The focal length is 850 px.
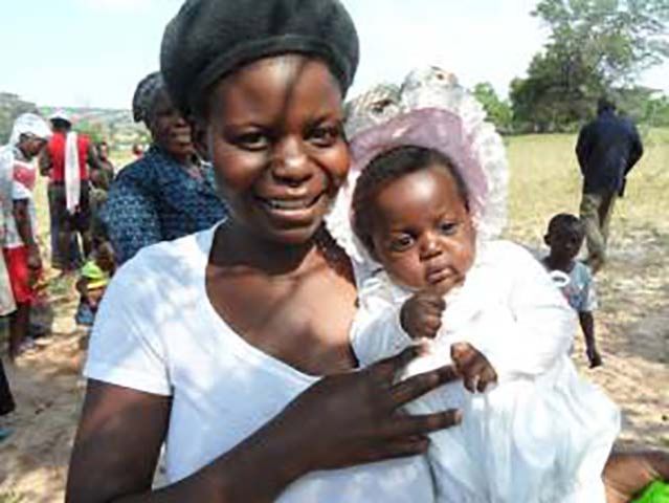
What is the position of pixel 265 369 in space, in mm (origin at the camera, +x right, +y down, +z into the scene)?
(-100, 171, 1231)

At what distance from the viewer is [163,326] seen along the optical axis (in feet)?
4.05

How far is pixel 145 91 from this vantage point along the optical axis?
3.51 m

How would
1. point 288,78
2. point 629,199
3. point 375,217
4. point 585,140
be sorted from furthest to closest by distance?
point 629,199, point 585,140, point 375,217, point 288,78

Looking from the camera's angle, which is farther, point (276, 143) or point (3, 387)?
point (3, 387)

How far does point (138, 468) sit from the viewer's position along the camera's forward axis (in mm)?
1215

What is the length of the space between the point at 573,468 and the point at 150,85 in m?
2.51

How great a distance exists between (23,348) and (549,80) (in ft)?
153

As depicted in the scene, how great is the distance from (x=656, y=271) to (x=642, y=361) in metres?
3.60

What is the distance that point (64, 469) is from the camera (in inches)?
195

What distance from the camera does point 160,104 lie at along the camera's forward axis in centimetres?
325

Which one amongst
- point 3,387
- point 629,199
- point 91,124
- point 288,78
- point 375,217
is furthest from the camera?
point 91,124

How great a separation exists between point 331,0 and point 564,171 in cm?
2302

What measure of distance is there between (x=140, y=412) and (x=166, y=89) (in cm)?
48

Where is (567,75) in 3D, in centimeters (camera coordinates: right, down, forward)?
(1346, -1011, 4900)

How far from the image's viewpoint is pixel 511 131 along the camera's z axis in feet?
181

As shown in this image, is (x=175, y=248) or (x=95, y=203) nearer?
(x=175, y=248)

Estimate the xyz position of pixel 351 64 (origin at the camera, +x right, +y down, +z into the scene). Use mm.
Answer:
(25, -284, 1292)

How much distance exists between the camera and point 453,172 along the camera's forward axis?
1686 millimetres

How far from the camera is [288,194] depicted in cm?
123

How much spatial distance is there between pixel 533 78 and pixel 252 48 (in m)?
52.0

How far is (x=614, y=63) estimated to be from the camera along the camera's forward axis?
45.4m

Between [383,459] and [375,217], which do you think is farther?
[375,217]
